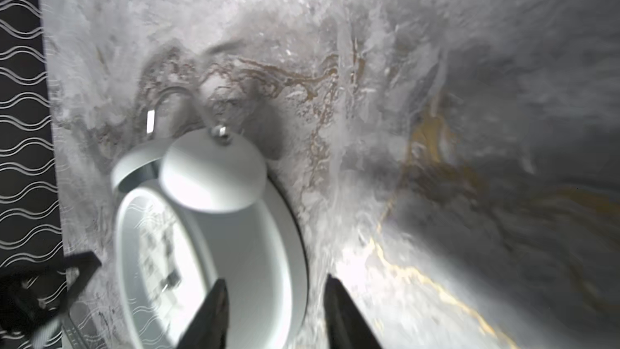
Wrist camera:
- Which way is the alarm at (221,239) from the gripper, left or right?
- left
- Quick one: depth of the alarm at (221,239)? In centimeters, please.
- 12.4 cm
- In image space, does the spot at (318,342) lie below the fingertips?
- yes
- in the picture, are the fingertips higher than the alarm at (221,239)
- no
